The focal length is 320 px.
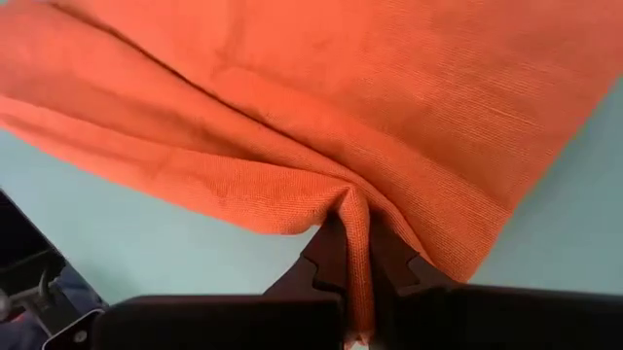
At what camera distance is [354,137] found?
119 mm

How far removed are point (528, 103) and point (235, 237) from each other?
15.0 centimetres

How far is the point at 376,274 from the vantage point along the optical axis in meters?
0.075

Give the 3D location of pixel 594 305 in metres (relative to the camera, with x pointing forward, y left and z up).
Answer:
(0.034, -0.031, -0.014)

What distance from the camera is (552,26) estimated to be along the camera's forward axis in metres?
0.094

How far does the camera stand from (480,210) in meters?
0.109

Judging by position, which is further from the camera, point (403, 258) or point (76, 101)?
point (76, 101)

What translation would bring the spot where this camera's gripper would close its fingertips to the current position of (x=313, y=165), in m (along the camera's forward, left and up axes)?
(0.009, 0.010, 0.022)

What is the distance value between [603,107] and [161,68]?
175 mm

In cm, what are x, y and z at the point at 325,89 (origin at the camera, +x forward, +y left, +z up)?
(12.6, -0.5, 3.4)

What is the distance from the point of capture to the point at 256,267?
7.07 inches

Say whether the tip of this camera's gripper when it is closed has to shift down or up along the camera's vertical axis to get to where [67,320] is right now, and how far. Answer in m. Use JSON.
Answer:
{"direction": "down", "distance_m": 0.101}

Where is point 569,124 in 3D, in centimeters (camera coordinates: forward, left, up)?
(9.8, -8.0, 1.6)

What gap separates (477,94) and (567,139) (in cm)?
3.1

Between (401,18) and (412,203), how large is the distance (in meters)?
0.066

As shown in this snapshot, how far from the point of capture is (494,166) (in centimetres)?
10.7

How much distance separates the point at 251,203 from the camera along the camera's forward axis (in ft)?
0.395

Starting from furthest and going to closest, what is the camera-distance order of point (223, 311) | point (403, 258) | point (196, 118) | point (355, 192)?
point (196, 118) > point (355, 192) > point (403, 258) > point (223, 311)

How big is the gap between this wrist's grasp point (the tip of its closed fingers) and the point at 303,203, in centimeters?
1.7

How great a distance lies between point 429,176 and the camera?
0.365 ft

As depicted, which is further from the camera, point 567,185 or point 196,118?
point 196,118

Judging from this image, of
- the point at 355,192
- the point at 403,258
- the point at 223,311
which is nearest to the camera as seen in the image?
the point at 223,311

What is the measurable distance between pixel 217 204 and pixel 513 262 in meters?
0.116

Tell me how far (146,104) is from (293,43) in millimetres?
80

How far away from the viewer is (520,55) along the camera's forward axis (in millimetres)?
99

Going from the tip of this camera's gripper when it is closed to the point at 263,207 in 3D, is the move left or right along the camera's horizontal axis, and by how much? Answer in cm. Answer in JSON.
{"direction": "left", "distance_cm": 2.9}

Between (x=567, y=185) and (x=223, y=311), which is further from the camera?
(x=567, y=185)
